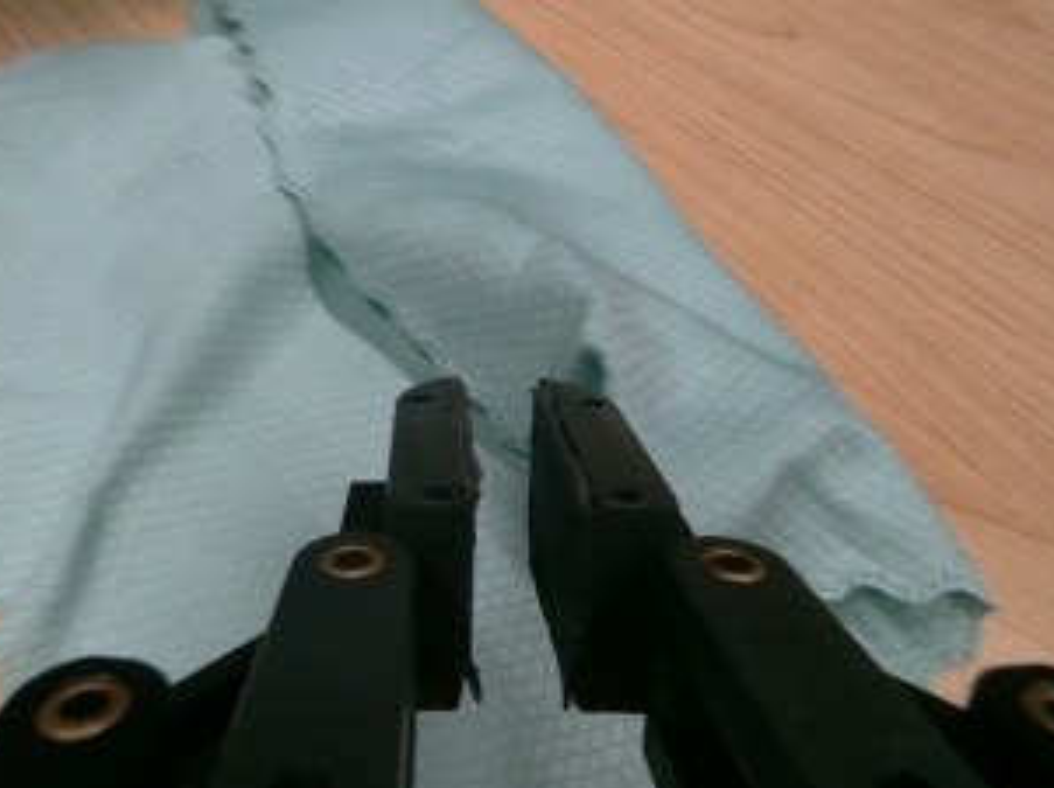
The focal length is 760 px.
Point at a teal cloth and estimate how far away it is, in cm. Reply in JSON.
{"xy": [113, 271], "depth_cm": 15.6}
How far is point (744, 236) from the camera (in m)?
0.178
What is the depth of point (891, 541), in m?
0.120
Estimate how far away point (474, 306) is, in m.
0.147
